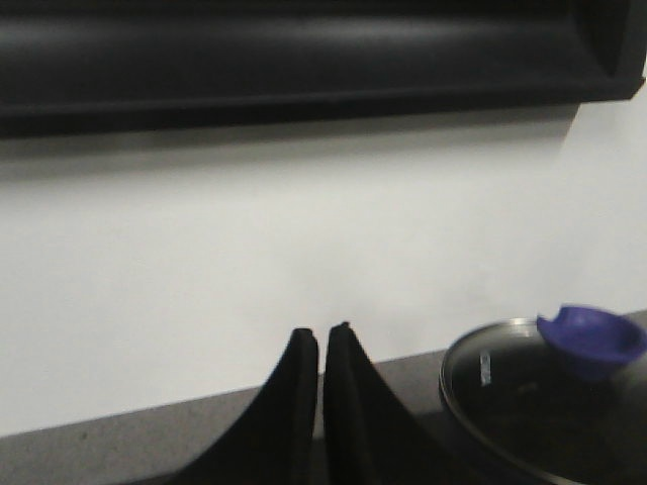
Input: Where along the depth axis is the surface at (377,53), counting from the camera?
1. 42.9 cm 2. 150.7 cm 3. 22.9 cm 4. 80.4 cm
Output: 1.
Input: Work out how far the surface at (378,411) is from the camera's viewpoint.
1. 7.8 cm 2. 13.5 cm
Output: 1.
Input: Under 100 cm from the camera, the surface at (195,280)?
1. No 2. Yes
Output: 2.
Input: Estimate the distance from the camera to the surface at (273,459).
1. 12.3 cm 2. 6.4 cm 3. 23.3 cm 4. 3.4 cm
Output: 2.
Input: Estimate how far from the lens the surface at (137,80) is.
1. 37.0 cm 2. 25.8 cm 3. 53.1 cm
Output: 1.
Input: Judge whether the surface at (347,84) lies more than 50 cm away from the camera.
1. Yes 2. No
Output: 2.
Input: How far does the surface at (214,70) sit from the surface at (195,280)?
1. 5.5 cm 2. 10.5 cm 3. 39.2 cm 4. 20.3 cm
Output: 4.
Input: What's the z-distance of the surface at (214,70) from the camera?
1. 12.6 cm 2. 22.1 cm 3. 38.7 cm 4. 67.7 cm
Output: 3.
